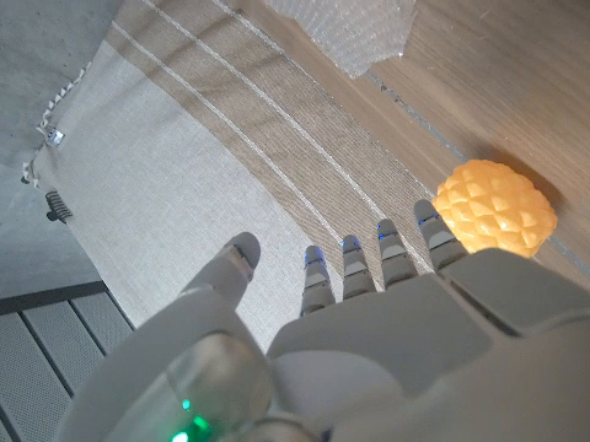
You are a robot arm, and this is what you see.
How far is the bubble wrap at (352, 28) from me, looking through this camera, in cm? Roughly is fine. Return JSON.

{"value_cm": 29}

Can you tell how far point (205, 129) is from the camera, in cm? Roughly is fine. Return JSON.

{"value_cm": 79}

Is the ball at (495, 209) more than 30 centimetres from where the picture was taken? Return JSON.

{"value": false}

I need to know if point (484, 60) is closer than 40 centimetres to the camera. Return JSON.

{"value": true}

Is the distance from the camera to point (550, 119) smaller than the distance from the camera to point (291, 155)? Return JSON.

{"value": true}

What depth does the camera see point (511, 221) at, in cm? Roughly is fine. Return JSON.

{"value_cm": 20}

